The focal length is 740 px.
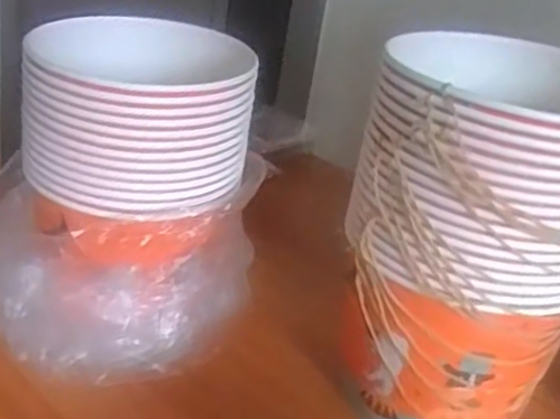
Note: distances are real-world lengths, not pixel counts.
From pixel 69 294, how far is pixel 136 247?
6.4 centimetres

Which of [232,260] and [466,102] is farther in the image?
[232,260]

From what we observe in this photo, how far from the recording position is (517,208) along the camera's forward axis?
425 millimetres

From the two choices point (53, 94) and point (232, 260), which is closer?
point (53, 94)

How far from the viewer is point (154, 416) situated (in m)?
0.52

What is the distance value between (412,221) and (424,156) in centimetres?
4.1

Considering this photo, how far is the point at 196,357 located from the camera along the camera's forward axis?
0.56 metres

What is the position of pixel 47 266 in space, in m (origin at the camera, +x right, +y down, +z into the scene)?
(-0.160, 0.039, 0.499)

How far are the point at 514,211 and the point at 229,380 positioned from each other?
0.797 ft

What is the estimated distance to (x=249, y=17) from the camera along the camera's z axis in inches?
47.88

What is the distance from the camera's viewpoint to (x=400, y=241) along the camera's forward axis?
1.512ft

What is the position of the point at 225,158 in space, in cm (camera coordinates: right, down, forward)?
(-4.0, -3.7, 53.4)

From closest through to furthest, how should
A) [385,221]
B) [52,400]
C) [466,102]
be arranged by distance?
[466,102] → [385,221] → [52,400]

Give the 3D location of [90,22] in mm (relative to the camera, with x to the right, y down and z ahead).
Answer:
(-148, -146, 563)

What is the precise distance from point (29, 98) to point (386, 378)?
0.31m

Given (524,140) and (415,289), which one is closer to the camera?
(524,140)

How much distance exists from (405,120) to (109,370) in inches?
10.67

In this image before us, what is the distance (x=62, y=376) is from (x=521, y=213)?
0.33 metres

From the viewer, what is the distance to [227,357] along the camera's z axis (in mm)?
568

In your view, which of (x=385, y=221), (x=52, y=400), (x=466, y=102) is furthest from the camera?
(x=52, y=400)

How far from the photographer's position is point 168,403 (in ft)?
1.73

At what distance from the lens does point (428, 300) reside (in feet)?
1.53

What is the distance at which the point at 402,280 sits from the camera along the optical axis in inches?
18.48
